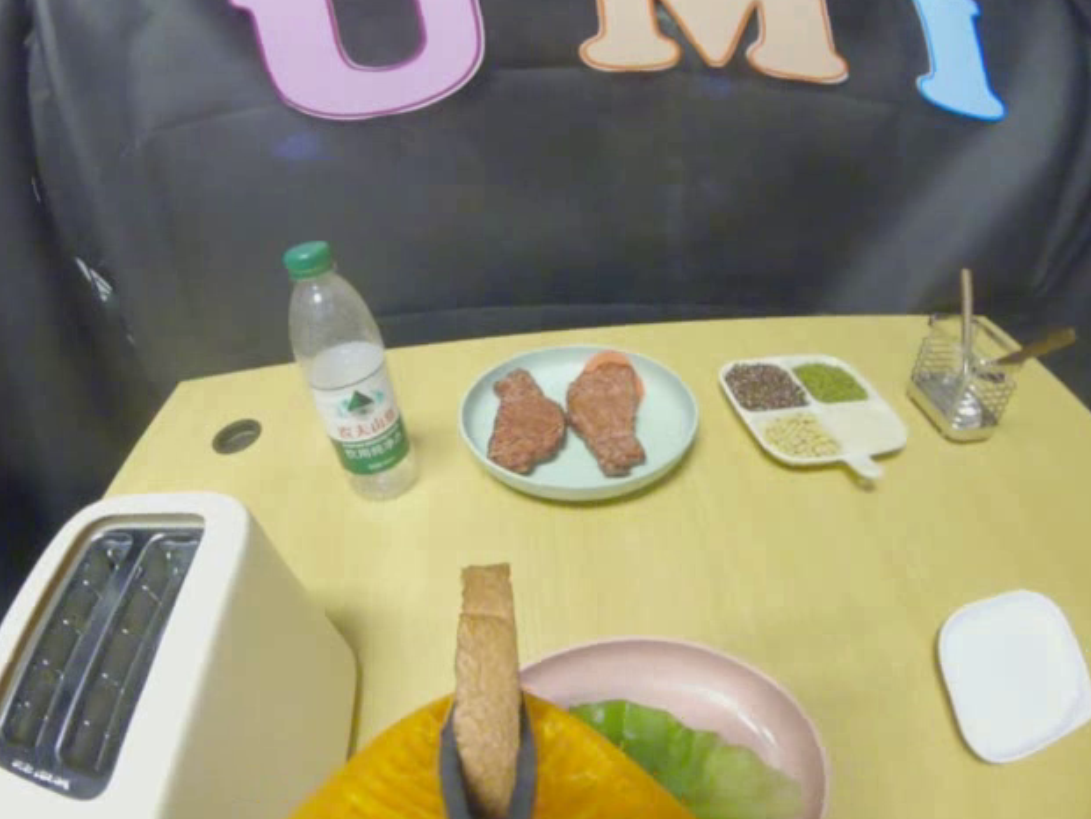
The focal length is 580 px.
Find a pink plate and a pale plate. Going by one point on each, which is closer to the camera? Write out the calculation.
Pink plate: pixel (675, 677), depth ≈ 31.4 cm
Pale plate: pixel (566, 475), depth ≈ 47.5 cm
Depths: 31.4 < 47.5
Closer: pink plate
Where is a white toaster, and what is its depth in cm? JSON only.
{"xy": [153, 730], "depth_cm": 15.7}
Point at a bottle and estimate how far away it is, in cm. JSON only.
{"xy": [332, 326], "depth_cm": 37.4}
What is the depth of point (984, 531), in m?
0.35
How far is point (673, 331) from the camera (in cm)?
65.5
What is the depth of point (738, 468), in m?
0.46
